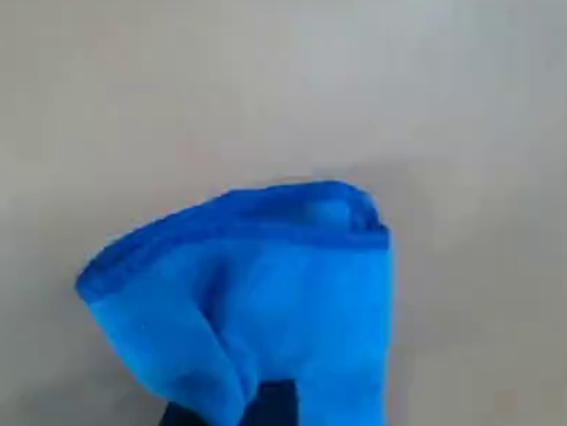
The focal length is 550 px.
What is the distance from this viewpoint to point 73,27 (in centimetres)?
18.5

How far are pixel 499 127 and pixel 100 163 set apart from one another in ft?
0.462

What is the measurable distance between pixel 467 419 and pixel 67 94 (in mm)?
188

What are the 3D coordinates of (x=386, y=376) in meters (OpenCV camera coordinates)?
(0.038, 0.061, 0.204)

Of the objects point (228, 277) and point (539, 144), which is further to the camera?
point (539, 144)

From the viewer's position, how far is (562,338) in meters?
0.208

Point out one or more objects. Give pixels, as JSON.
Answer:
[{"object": "blue cloth", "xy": [267, 304]}]

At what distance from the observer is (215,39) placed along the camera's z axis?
0.189 m

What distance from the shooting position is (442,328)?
0.204m

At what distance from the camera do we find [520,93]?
0.198 m

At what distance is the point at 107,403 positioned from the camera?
196mm

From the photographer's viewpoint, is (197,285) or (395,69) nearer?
(197,285)

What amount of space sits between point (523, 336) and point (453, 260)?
0.041 meters

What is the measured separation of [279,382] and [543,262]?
0.118 metres

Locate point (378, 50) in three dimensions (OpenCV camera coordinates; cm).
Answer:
(3.3, -5.6, 19.3)

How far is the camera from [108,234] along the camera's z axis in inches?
7.53

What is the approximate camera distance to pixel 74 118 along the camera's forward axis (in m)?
0.187
